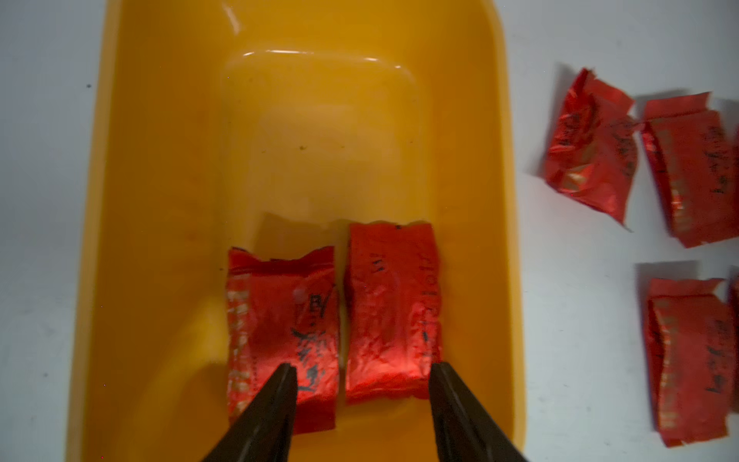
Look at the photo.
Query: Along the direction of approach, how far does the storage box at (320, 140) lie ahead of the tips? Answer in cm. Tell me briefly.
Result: 11.0 centimeters.
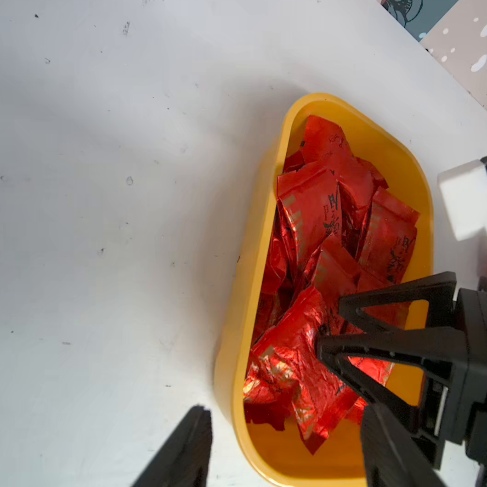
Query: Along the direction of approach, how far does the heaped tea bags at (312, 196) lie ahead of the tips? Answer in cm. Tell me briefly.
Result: 13.1 centimeters.
